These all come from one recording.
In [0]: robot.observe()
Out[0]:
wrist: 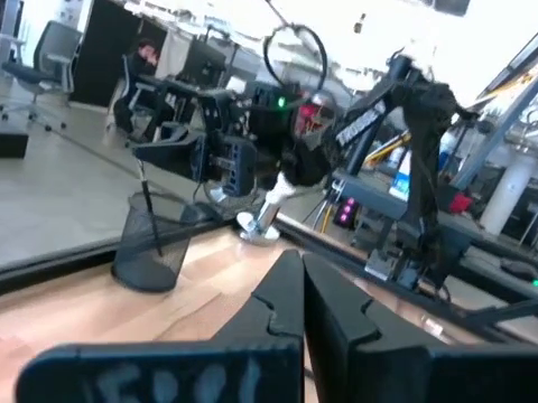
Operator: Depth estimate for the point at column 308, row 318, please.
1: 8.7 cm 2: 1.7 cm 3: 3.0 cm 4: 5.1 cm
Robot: 1
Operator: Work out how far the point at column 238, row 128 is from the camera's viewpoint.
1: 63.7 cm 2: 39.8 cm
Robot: 2
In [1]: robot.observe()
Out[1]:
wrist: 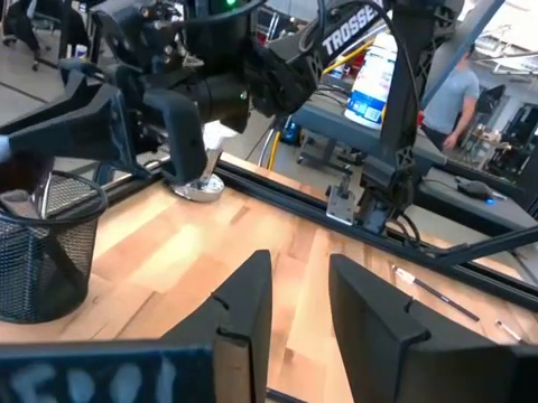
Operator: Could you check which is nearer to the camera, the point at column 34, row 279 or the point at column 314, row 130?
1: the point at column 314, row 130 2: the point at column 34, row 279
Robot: 2
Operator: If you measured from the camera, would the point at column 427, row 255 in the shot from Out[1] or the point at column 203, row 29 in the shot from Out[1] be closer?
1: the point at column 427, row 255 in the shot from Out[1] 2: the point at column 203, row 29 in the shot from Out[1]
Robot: 2
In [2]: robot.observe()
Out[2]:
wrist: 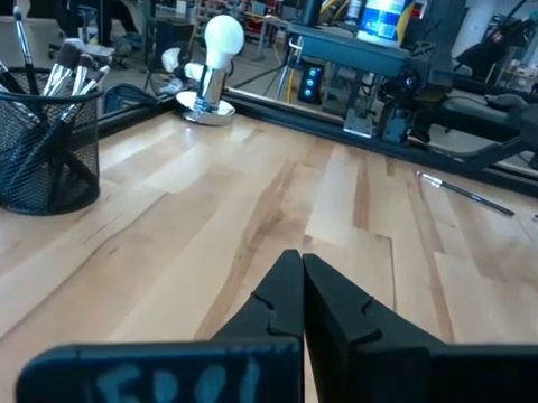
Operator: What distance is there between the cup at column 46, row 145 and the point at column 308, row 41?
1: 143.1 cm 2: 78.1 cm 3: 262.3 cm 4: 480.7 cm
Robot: 2
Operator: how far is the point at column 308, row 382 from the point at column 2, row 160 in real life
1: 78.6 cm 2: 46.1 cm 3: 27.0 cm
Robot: 3
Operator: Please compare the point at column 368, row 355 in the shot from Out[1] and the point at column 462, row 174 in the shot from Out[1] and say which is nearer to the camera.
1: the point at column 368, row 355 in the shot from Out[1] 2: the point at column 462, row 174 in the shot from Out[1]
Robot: 1
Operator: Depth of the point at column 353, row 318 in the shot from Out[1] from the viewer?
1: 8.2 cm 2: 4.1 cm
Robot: 1
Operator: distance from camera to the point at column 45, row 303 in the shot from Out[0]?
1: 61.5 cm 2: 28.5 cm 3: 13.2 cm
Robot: 2
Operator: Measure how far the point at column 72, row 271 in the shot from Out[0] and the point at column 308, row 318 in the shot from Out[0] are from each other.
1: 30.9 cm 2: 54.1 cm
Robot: 1
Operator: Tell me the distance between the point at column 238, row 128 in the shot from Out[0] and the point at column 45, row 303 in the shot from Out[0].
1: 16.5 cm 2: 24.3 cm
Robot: 2
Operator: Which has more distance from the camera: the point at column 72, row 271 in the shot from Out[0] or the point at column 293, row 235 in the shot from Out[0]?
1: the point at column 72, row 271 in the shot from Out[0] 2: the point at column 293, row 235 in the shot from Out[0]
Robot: 2
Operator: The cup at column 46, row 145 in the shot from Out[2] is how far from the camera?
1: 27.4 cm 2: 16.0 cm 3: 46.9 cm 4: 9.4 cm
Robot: 1
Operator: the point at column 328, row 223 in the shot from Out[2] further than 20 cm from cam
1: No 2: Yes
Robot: 2
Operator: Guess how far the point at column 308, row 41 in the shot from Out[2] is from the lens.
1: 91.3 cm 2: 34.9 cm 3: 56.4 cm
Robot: 1
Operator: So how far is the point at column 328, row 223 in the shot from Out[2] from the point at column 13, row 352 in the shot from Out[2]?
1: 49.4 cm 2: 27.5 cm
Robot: 2
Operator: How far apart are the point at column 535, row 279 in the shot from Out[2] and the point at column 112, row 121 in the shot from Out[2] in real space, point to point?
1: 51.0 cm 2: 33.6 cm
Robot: 1
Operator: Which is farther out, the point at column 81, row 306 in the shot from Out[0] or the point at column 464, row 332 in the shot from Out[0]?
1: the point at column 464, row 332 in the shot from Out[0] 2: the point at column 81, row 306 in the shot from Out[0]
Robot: 1
